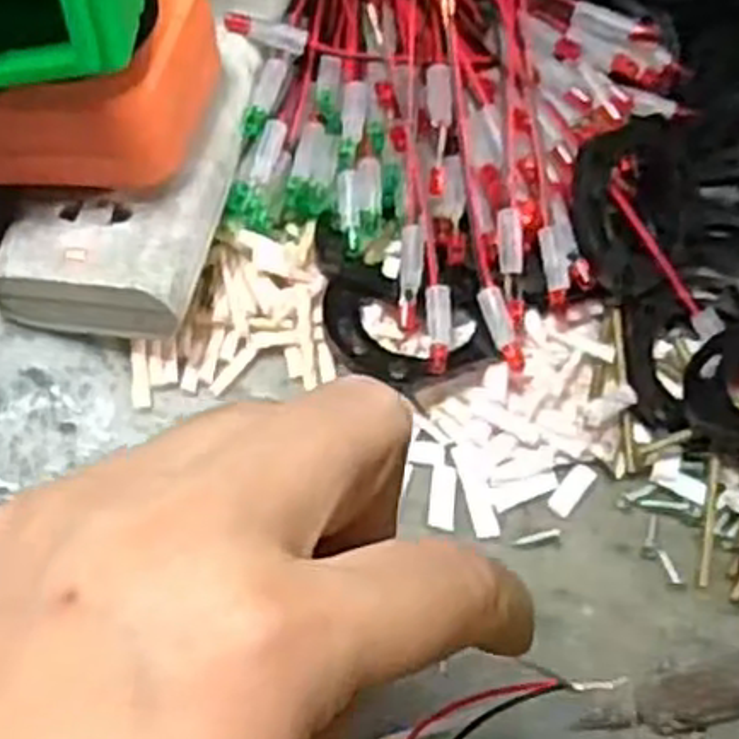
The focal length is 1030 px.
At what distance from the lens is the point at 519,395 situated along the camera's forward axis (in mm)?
328

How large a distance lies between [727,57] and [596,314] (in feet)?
0.321

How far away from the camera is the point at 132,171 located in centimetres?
29.6

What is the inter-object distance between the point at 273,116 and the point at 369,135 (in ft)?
0.101

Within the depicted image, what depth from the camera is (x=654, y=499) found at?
1.074 ft

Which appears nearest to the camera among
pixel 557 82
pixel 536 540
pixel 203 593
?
pixel 203 593

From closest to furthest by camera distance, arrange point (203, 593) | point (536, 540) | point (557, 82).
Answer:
point (203, 593) → point (536, 540) → point (557, 82)

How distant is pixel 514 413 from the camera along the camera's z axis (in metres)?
0.322

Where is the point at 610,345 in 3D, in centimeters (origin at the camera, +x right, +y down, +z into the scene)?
(7.1, -0.5, 33.6)

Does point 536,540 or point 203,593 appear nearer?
point 203,593

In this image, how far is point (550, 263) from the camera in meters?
0.329

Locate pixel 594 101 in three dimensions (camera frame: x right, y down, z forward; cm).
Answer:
(6.6, -7.9, 34.9)

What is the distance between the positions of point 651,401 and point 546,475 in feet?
0.131

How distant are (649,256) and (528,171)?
0.155 ft

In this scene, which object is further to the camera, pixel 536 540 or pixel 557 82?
pixel 557 82

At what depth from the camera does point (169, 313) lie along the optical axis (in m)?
0.297

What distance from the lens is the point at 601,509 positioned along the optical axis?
0.325 meters

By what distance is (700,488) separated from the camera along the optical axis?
0.326 meters

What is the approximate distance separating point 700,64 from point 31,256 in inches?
8.92

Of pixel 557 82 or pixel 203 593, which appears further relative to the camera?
pixel 557 82

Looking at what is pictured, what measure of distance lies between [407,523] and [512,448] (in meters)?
0.039

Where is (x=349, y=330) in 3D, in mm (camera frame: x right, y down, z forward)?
(-7, -11, 326)

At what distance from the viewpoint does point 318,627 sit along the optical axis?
0.139m
